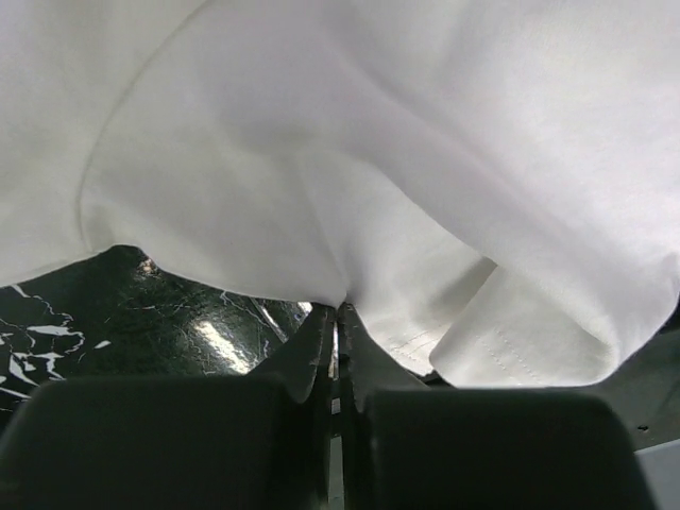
the spot at (424, 129) camera distance: 11.3 centimeters.
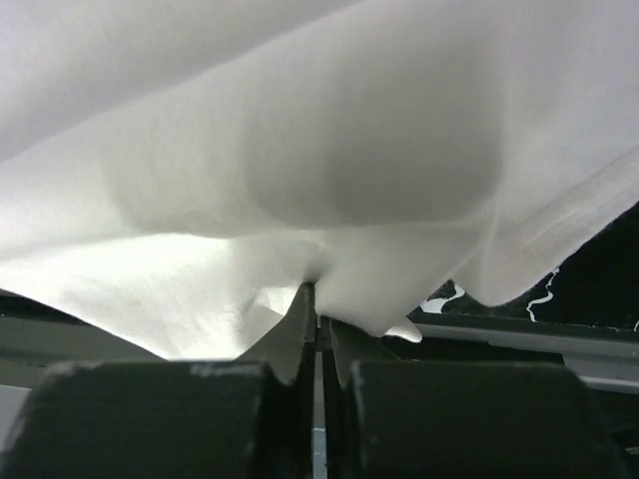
the spot at (92, 442) camera distance: 3.0 centimeters.
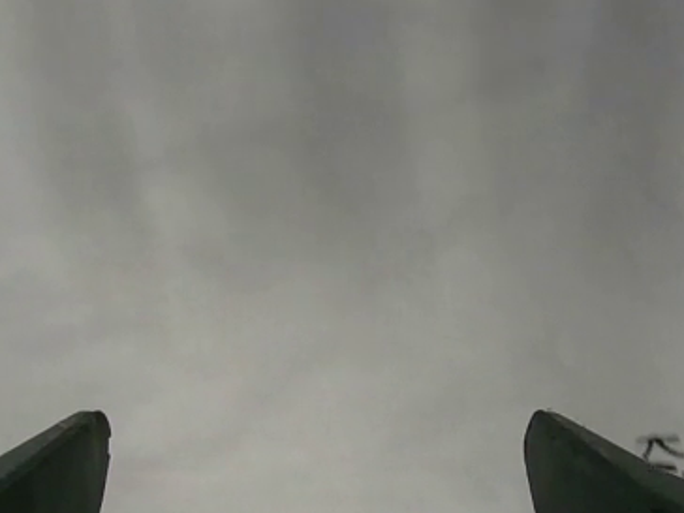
the spot at (160, 474) camera distance: 22.9 centimeters.
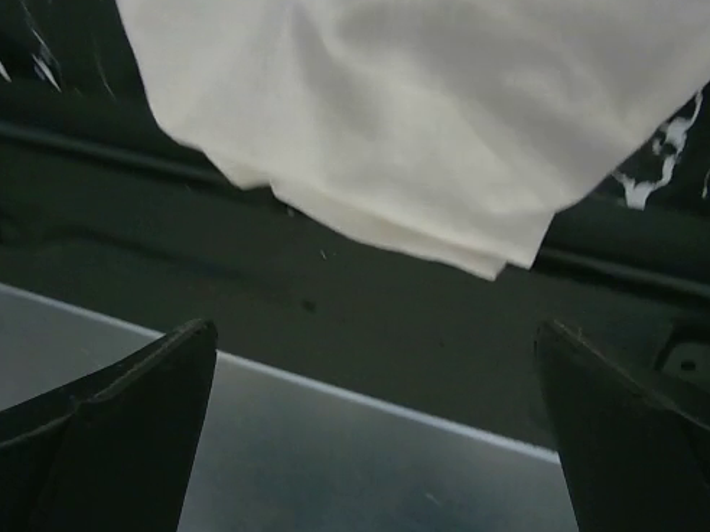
the spot at (495, 107) camera distance: 22.6 centimeters.
